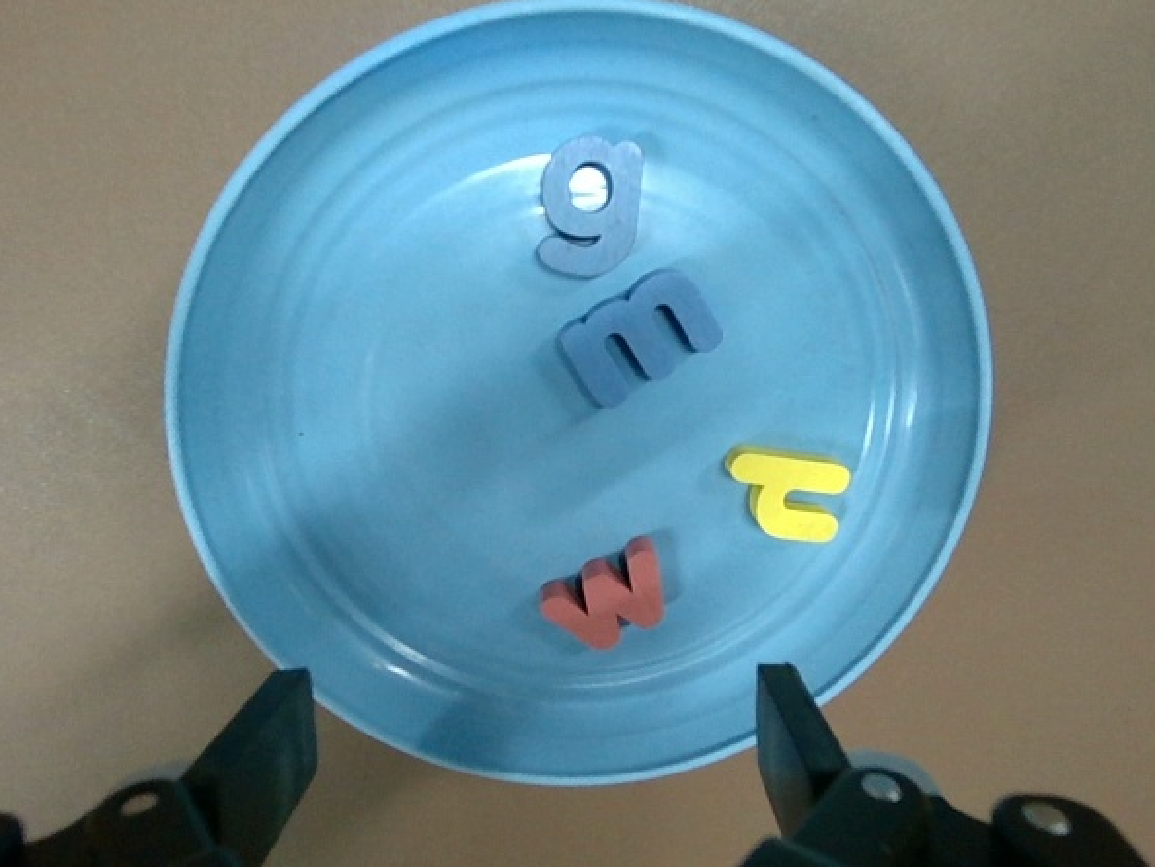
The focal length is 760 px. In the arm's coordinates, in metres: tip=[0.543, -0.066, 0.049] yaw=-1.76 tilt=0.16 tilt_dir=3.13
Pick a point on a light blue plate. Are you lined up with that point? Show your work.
Light blue plate: at (347, 281)
Spot straight below the gripper: (540, 570)
Gap right in the image ≈ -0.045 m
Gap up in the image ≈ 0.081 m
Image right, in the arm's axes = (cos(yaw), sin(yaw)) = (cos(-1.76), sin(-1.76)) = (-0.188, -0.982)
Image up, in the arm's axes = (-sin(yaw), cos(yaw)) = (0.982, -0.188)
Move = gap right * image right + gap up * image up = -0.045 * (-0.188, -0.982) + 0.081 * (0.982, -0.188) = (0.088, 0.029) m
Target = tip + move = (0.543, -0.066) + (0.088, 0.029) = (0.631, -0.037) m
Length of the move = sqrt(0.088^2 + 0.029^2) = 0.093 m
Lined up (within 0.02 m)? 0.093 >= 0.02, so no
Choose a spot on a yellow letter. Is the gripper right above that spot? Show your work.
Yellow letter: at (791, 470)
Spot straight below the gripper: (540, 570)
Gap right in the image ≈ 0.067 m
Gap up in the image ≈ 0.031 m
Image right, in the arm's axes = (cos(yaw), sin(yaw)) = (cos(-1.76), sin(-1.76)) = (-0.188, -0.982)
Image up, in the arm's axes = (-sin(yaw), cos(yaw)) = (0.982, -0.188)
Move = gap right * image right + gap up * image up = 0.067 * (-0.188, -0.982) + 0.031 * (0.982, -0.188) = (0.018, -0.072) m
Target = tip + move = (0.543, -0.066) + (0.018, -0.072) = (0.561, -0.138) m
Length of the move = sqrt(0.018^2 + (-0.072)^2) = 0.074 m
Lined up (within 0.02 m)? 0.074 >= 0.02, so no
